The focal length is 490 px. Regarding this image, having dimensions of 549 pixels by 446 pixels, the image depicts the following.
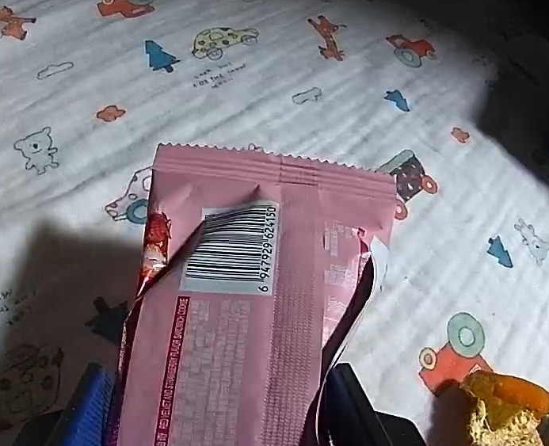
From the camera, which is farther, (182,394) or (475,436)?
(475,436)

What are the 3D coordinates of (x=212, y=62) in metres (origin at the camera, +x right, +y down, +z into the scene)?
(-0.034, -0.093, 0.269)

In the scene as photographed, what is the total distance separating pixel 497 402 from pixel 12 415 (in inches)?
7.20

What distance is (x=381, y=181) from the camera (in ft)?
0.511

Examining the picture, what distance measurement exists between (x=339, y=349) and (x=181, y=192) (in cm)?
6.4

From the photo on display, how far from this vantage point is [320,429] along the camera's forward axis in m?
0.104

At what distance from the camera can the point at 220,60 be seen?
272 millimetres

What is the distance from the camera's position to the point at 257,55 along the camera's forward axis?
0.928 feet

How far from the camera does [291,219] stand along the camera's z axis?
5.24 inches

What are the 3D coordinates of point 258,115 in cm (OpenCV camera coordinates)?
(-0.8, -5.6, 25.2)

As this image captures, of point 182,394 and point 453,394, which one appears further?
point 453,394

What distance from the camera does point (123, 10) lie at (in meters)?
0.285

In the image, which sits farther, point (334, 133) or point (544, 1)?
point (544, 1)

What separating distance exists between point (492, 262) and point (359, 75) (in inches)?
5.50

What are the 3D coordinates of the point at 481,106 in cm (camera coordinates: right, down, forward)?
(14.5, -8.1, 31.1)

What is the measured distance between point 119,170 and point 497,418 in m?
0.194

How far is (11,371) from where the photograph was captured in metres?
0.149

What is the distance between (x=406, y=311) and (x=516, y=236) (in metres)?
0.095

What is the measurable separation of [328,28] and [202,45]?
9.6cm

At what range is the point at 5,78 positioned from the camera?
0.229 metres

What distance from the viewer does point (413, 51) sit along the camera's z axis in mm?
329

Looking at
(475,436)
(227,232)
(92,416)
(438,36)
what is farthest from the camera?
(438,36)

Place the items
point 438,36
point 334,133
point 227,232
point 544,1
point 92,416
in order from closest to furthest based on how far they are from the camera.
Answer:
point 92,416 → point 227,232 → point 334,133 → point 438,36 → point 544,1
